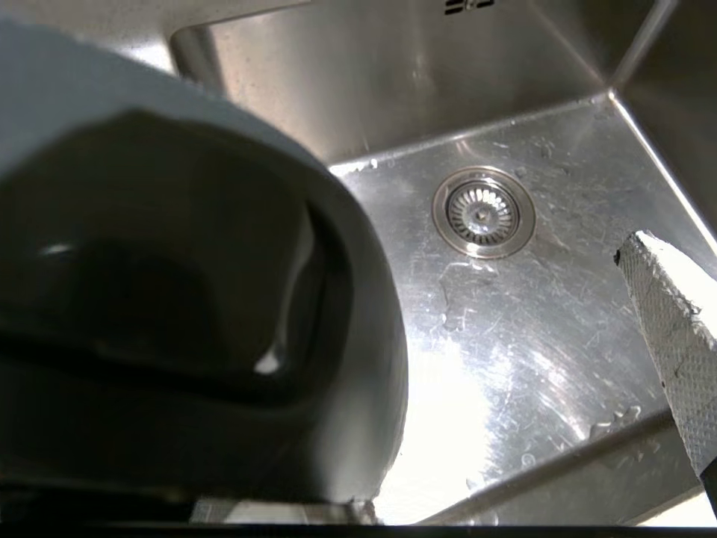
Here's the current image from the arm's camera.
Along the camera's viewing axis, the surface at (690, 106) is 49.7 centimeters out.
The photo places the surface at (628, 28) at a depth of 51.8 centimeters.
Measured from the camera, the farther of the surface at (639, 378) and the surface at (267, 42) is the surface at (639, 378).
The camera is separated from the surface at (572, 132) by 58.3 centimeters.
